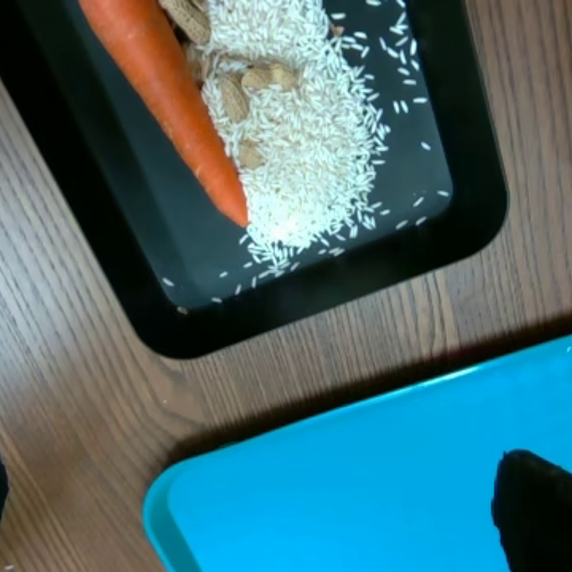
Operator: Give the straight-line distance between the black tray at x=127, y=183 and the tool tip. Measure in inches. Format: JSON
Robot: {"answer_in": 8.0}
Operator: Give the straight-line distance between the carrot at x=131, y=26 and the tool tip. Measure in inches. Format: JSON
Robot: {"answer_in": 7.6}
